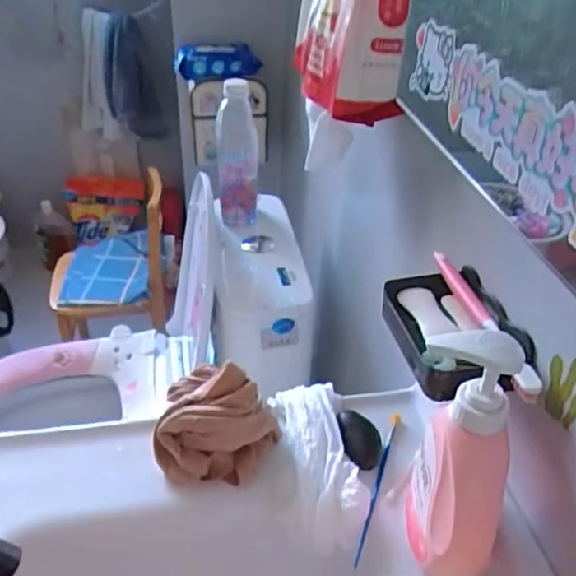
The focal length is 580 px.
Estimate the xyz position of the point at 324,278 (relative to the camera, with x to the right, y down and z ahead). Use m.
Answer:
(0.089, -0.023, 1.396)

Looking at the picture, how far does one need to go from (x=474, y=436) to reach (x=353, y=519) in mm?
152

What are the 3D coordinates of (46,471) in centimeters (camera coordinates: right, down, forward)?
(-22.5, 17.1, 53.6)

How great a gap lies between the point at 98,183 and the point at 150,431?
1950 millimetres

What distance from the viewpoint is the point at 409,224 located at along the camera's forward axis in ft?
3.877

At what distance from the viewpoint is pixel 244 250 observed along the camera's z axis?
3.414 ft

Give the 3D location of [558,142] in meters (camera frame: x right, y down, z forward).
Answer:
(0.101, -0.054, 0.214)

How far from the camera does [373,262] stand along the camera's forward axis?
1.283 m

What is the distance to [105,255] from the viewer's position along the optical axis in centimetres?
176.8

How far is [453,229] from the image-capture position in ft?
3.747

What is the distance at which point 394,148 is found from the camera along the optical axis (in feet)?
3.381

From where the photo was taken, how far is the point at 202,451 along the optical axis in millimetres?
514

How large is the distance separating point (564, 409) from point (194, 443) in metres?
0.303

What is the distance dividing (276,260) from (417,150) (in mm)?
317

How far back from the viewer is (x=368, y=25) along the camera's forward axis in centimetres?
59.7

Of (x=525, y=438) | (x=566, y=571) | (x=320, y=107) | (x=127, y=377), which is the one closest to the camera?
(x=566, y=571)

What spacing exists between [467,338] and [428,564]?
19.7 cm

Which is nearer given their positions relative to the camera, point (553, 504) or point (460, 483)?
point (460, 483)

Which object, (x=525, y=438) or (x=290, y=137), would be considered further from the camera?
(x=290, y=137)

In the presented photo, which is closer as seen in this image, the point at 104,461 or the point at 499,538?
the point at 499,538

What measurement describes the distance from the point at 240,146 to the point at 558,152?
0.833 metres

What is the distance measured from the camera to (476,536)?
416 millimetres

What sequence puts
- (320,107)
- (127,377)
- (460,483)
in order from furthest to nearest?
(127,377), (320,107), (460,483)
